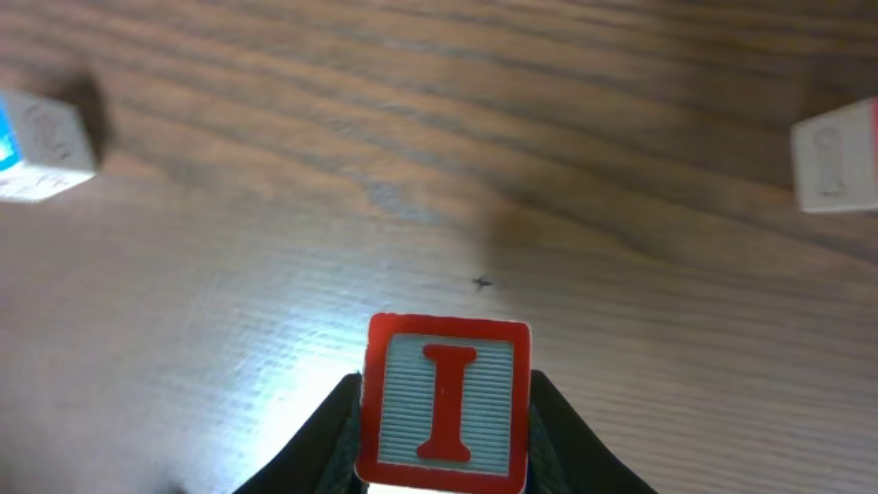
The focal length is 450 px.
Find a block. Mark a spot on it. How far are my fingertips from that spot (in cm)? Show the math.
Where the fingertips would meet: at (434, 408), depth ≈ 9.5 cm
Block: at (47, 157), depth ≈ 15.7 cm
Ahead = object depth − fingertip depth = 15.7 − 9.5 = 6.2 cm
Right of the fingertips ≈ -13.8 cm
Down from the fingertips ≈ -6.6 cm
Total distance = √(ahead² + right² + down²) = √(6.2² + (-13.8)² + (-6.6)²) = 16.5 cm
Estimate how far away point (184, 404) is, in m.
0.176
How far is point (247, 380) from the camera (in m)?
0.173
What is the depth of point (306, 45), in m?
0.167
